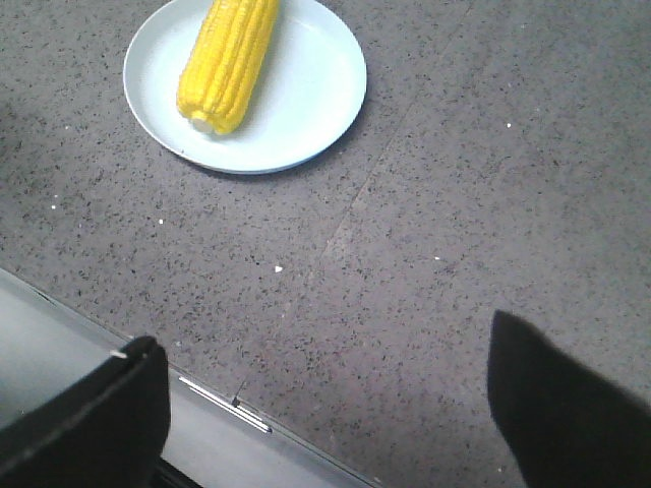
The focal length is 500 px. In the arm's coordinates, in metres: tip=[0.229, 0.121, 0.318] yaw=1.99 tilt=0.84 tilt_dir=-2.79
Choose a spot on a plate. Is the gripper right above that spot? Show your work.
Plate: at (310, 86)
Going straight down, the gripper lands at: (309, 447)
Offset right in the picture ≈ 0.001 m
Offset up in the picture ≈ 0.268 m
Picture right, in the arm's axes = (cos(yaw), sin(yaw)) = (cos(1.99), sin(1.99)) = (-0.407, 0.913)
Picture up, in the arm's axes = (-sin(yaw), cos(yaw)) = (-0.913, -0.407)
Move = offset right × picture right + offset up × picture up = 0.001 × (-0.407, 0.913) + 0.268 × (-0.913, -0.407) = (-0.245, -0.108) m
Goal = tip + move = (0.229, 0.121) + (-0.245, -0.108) = (-0.016, 0.013) m
Length of the move = √((-0.245)² + (-0.108)²) = 0.268 m
Lined up (within 0.02 m)? 0.268 ≥ 0.02, so no
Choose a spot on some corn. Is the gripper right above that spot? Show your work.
Corn: at (222, 68)
Going straight down, the gripper lands at: (309, 447)
Offset right in the picture ≈ -0.061 m
Offset up in the picture ≈ 0.236 m
Picture right, in the arm's axes = (cos(yaw), sin(yaw)) = (cos(1.99), sin(1.99)) = (-0.407, 0.913)
Picture up, in the arm's axes = (-sin(yaw), cos(yaw)) = (-0.913, -0.407)
Move = offset right × picture right + offset up × picture up = -0.061 × (-0.407, 0.913) + 0.236 × (-0.913, -0.407) = (-0.191, -0.152) m
Goal = tip + move = (0.229, 0.121) + (-0.191, -0.152) = (0.038, -0.031) m
Length of the move = √((-0.191)² + (-0.152)²) = 0.244 m
Lined up (within 0.02 m)? 0.244 ≥ 0.02, so no
